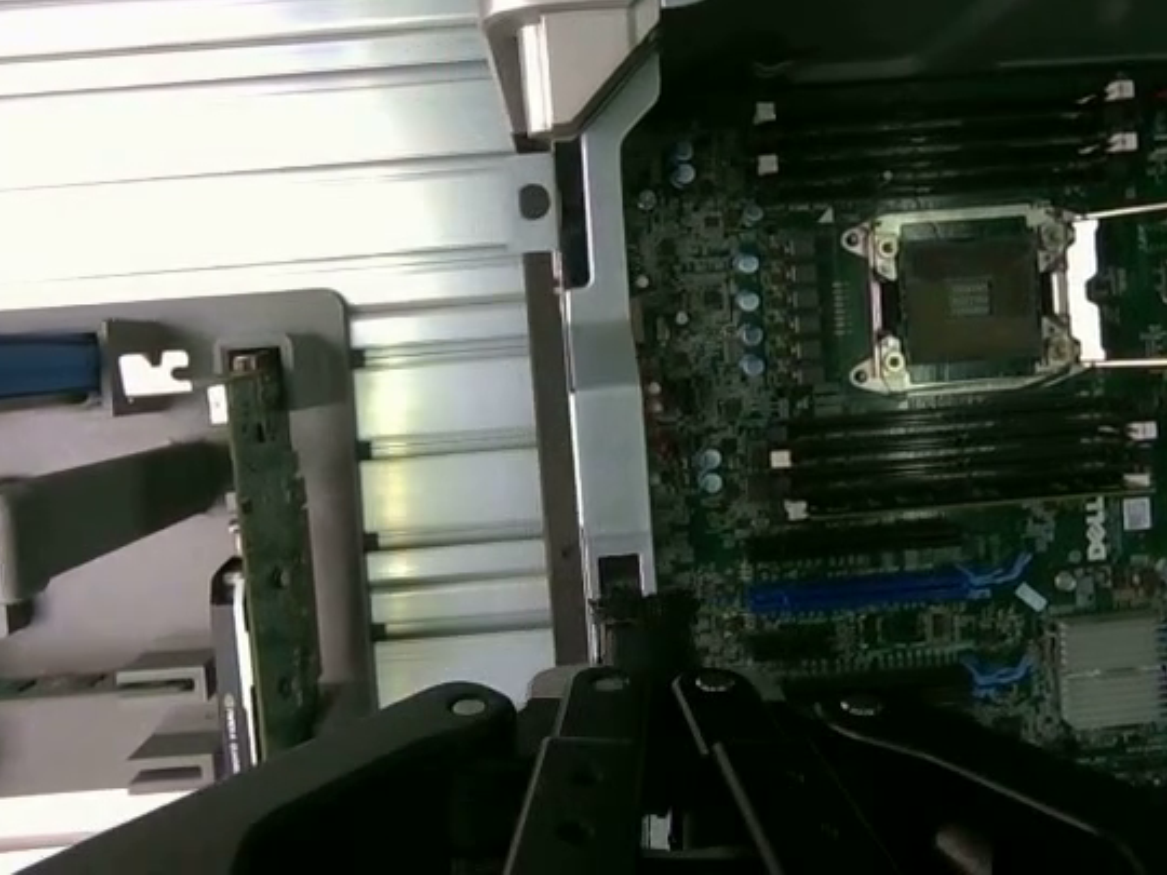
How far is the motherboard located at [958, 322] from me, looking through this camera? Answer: 34.9 cm
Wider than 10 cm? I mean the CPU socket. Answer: no
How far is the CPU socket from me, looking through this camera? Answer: 34.9 cm
